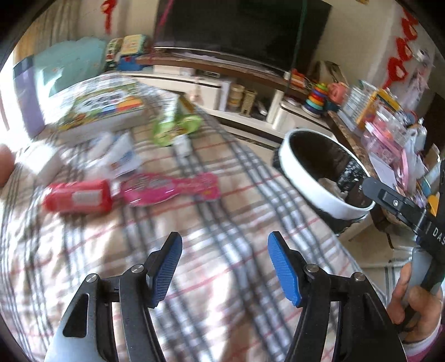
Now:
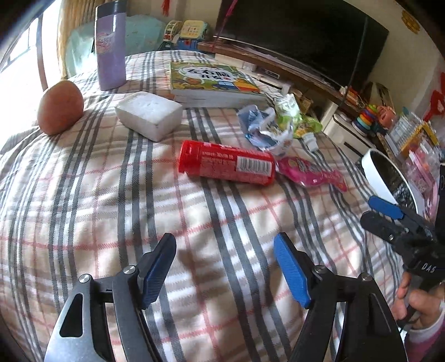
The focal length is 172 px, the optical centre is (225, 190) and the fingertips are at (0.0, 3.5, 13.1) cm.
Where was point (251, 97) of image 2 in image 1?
[126, 116]
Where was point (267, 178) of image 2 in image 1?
[99, 206]
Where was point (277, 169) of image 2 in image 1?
[115, 194]
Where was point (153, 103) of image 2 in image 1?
[41, 153]
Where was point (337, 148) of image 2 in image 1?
[230, 142]
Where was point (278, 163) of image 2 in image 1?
[120, 186]
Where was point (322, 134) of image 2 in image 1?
[208, 131]
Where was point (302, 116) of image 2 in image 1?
[178, 118]
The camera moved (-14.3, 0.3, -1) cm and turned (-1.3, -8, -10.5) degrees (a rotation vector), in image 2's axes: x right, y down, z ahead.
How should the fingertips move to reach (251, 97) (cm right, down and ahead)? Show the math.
Match in image 1: (126, 116)
Lens distortion: too large to triangulate
Depth by eye ≈ 24.9 cm
Right of the camera ≈ 4.2 cm
Down from the camera ≈ -15.4 cm
Offset = (right, down, depth) - fingertips = (4.2, -15.4, 24.9) - (0.0, 3.5, 13.1) = (4.2, -18.9, 11.8) cm
Between the fingers? no
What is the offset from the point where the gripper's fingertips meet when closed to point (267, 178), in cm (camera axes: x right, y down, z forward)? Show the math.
Match in image 1: (99, 206)
Lens distortion: too large to triangulate
Depth by eye ≈ 15.8 cm
Right of the camera ≈ 4.0 cm
Down from the camera ≈ -1.2 cm
Offset = (right, down, depth) - fingertips = (4.0, -1.2, 15.8) - (0.0, 3.5, 13.1) = (4.0, -4.7, 2.7) cm
Between the fingers? no
